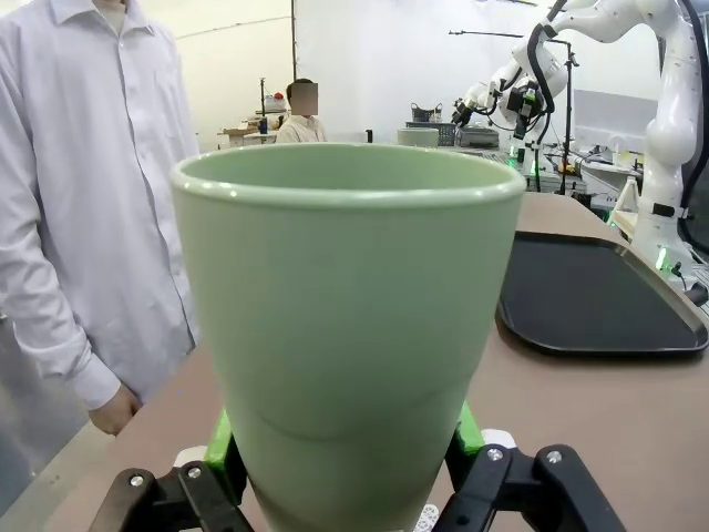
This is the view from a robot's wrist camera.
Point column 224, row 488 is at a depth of 0.10 m.
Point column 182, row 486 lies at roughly 0.09 m from the camera.
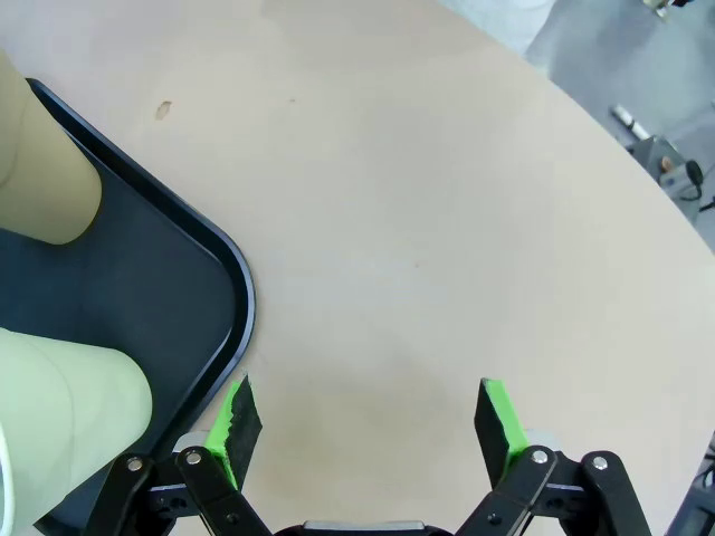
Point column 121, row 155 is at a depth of 0.23 m.
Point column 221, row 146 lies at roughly 0.26 m from the camera.
